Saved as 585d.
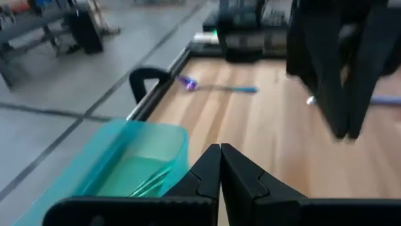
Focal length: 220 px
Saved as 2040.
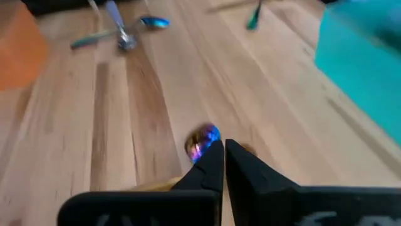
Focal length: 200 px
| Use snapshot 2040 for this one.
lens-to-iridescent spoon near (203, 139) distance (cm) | 20.0 |
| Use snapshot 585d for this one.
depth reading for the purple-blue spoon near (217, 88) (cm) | 46.8 |
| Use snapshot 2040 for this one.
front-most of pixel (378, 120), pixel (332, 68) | pixel (378, 120) |
